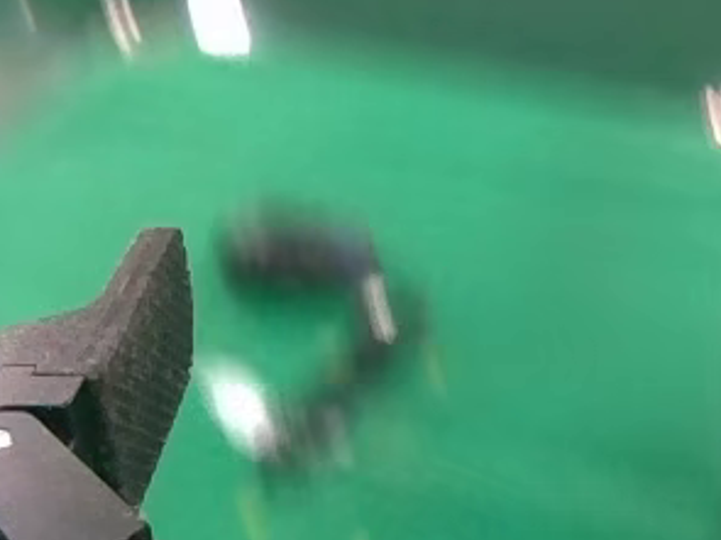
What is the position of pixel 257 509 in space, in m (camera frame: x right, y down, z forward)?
(-0.049, 0.118, 0.546)

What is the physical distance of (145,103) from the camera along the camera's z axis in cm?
78.2

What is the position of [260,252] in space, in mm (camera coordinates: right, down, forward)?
(-60, -12, 668)

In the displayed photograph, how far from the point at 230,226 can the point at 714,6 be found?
1.664 ft

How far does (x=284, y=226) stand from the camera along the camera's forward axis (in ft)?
2.244

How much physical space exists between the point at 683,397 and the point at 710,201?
16.6 centimetres

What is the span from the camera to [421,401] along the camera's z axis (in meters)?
0.586

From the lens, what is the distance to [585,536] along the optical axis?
1.722 ft

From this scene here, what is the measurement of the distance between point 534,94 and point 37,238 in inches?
14.07

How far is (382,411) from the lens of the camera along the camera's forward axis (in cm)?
58.2

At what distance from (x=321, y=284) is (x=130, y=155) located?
0.184 meters

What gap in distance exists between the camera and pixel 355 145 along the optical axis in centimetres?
73.8

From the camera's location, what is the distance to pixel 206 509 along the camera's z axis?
0.548m

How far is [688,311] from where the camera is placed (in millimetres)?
620

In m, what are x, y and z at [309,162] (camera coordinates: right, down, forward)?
(-0.033, -0.074, 0.729)

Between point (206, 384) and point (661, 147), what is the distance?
352 millimetres

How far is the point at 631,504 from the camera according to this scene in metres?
0.534
